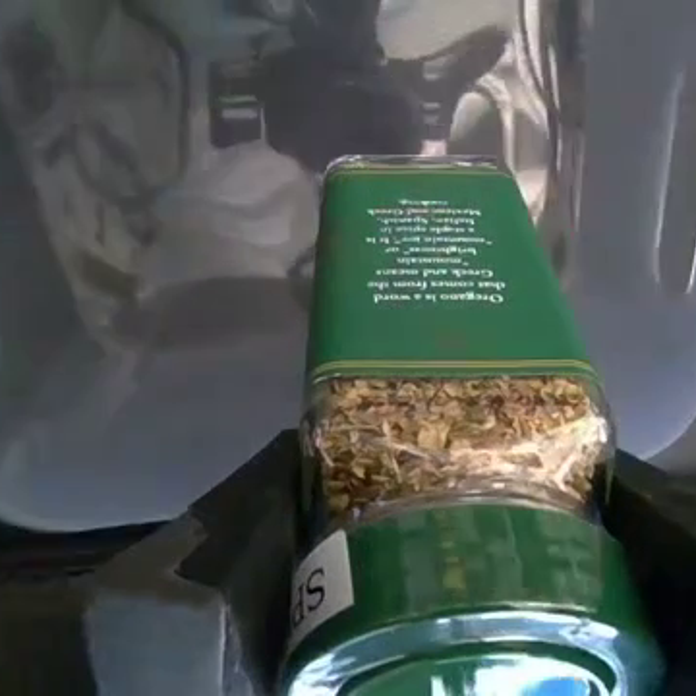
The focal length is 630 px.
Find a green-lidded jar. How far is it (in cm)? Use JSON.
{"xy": [464, 592], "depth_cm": 6.2}
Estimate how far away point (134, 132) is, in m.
0.194
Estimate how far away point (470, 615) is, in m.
0.061
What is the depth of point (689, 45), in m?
0.194
